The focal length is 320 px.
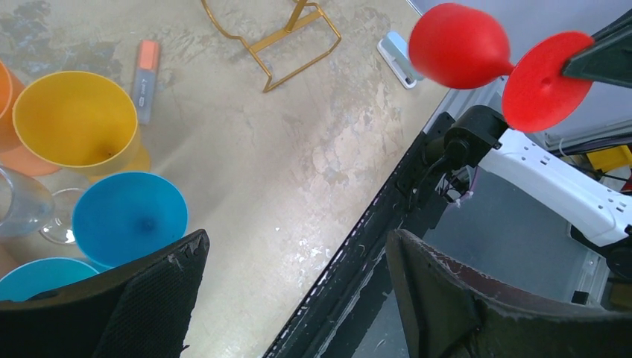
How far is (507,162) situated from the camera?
0.46 meters

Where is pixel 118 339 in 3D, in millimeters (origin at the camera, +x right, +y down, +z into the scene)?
(-53, 41, 83)

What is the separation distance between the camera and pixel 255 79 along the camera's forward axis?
501 mm

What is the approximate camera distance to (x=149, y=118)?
42.6cm

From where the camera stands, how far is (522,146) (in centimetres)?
45.9

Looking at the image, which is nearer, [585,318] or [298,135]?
[585,318]

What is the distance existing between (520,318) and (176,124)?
46.6cm

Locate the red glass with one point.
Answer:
(457, 45)

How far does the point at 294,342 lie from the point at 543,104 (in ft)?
1.37

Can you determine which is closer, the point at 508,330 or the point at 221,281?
the point at 508,330

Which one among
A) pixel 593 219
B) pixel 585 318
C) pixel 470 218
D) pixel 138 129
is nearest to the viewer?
pixel 585 318

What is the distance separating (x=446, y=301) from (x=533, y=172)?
0.43 meters

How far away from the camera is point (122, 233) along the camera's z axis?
329 millimetres

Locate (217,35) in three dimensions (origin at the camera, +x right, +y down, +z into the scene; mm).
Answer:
(-158, -224, 487)

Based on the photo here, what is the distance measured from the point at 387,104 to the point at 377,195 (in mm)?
173

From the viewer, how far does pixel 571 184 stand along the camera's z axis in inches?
16.85

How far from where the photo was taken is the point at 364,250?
1.720ft

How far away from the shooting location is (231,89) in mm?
483
